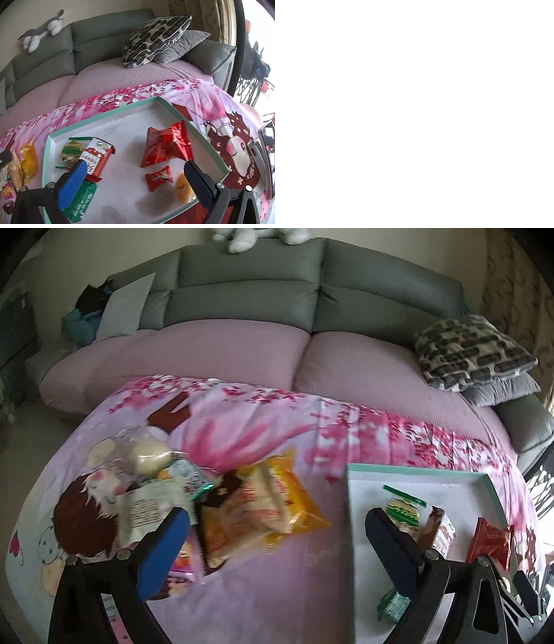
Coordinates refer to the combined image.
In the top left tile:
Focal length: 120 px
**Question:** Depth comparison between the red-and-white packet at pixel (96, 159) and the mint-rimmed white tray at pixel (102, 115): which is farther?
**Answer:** The mint-rimmed white tray

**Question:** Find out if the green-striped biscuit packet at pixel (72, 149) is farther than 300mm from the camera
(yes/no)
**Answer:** No

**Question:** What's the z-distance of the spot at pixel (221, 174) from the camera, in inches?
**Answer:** 5.1in

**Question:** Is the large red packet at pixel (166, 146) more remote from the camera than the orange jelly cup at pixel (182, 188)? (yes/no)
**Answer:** Yes

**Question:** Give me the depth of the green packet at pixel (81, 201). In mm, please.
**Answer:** 113mm

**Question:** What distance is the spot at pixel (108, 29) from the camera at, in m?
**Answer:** 0.801m

